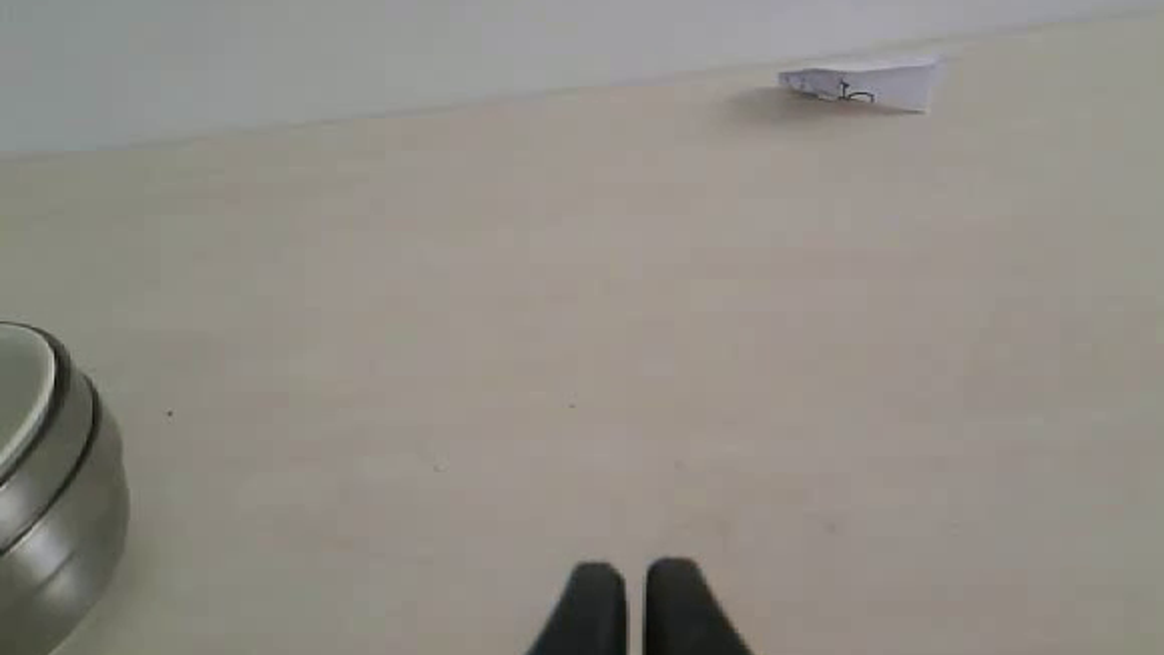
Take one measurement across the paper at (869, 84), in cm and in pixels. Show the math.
Physical size ≈ 9.4 cm
Endpoints: (779, 84), (936, 84)
Apparent size = 936 - 779 = 157 px
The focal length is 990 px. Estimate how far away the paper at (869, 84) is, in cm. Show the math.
Distance = focal length × physical size / apparent size = 990 × 9.4 / 157 = 59.3 cm
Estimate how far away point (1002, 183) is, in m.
0.493
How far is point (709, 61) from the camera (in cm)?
64.8
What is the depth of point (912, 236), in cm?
46.7
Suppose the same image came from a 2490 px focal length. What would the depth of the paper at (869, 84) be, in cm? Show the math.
Distance = focal length × physical size / apparent size = 2490 × 9.4 / 157 = 149.1 cm
